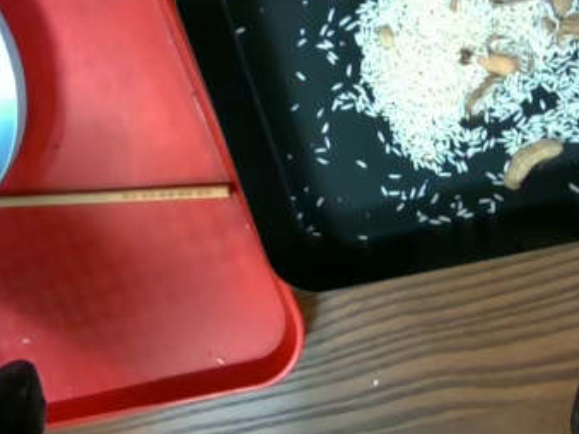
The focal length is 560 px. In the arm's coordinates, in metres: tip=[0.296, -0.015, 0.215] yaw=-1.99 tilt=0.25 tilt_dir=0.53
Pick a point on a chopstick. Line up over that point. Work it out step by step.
Chopstick: pixel (212, 190)
Spot straight below the gripper: (392, 140)
Error right in the picture ≈ -0.107 m
Error up in the picture ≈ -0.037 m
Picture right, in the arm's axes = (cos(yaw), sin(yaw)) = (cos(-1.99), sin(-1.99)) = (-0.407, -0.913)
Picture up, in the arm's axes = (-sin(yaw), cos(yaw)) = (0.913, -0.407)
Move = error right * picture right + error up * picture up = -0.107 * (-0.407, -0.913) + (-0.037) * (0.913, -0.407) = (0.010, 0.113) m
Goal = tip + move = (0.296, -0.015) + (0.010, 0.113) = (0.306, 0.098) m
Distance to move = sqrt(0.010^2 + 0.113^2) = 0.113 m
Lined up before moving (within 0.02 m)? 0.113 >= 0.02, so no
